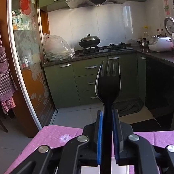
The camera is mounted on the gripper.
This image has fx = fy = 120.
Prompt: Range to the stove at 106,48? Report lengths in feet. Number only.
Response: 5.7

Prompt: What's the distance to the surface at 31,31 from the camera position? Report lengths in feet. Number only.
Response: 4.4

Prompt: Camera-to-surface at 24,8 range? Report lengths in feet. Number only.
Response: 3.7

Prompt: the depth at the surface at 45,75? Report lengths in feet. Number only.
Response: 5.6

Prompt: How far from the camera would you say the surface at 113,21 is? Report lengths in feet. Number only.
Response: 6.1

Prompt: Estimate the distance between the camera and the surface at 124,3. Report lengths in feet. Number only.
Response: 5.6

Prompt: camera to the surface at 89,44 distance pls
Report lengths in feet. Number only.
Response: 5.4

